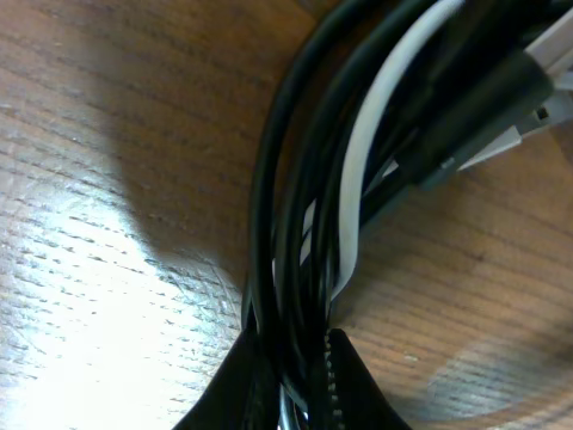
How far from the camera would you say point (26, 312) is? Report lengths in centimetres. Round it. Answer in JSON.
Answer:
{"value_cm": 9}
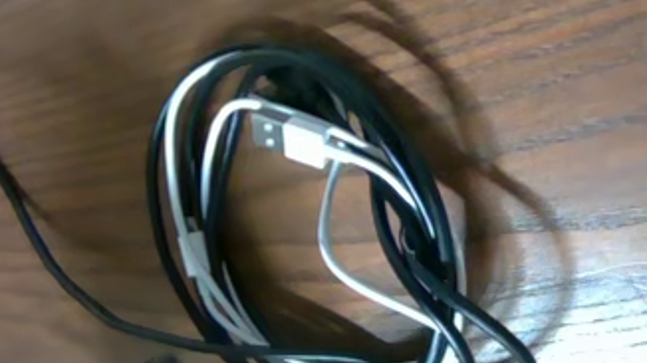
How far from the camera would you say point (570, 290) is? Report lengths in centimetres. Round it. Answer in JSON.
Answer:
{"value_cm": 20}
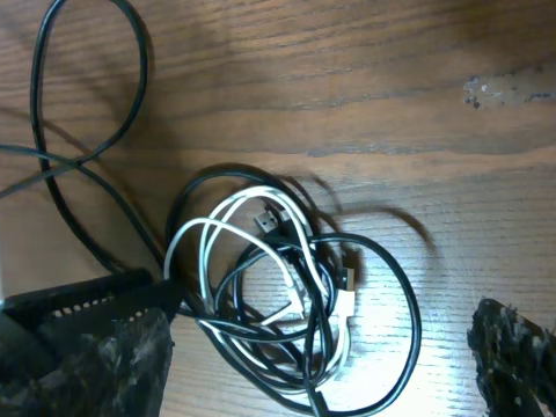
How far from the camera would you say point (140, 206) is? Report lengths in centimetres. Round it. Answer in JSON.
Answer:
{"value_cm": 27}
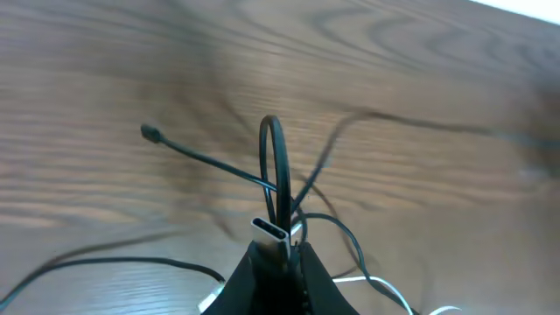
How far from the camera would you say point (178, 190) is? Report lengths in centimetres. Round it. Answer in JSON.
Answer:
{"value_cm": 28}
